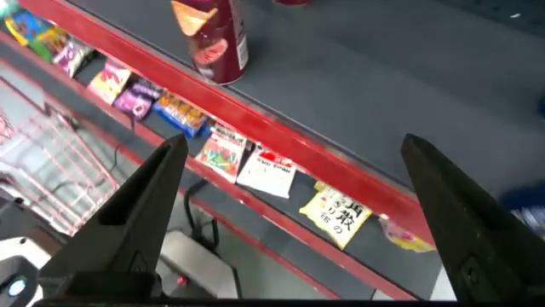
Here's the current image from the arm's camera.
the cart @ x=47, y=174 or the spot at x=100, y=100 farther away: cart @ x=47, y=174
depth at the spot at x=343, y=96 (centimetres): 31
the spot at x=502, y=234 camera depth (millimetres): 76
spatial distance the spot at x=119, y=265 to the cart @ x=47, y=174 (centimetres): 158
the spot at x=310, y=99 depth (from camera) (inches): 12
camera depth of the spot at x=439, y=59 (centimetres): 34
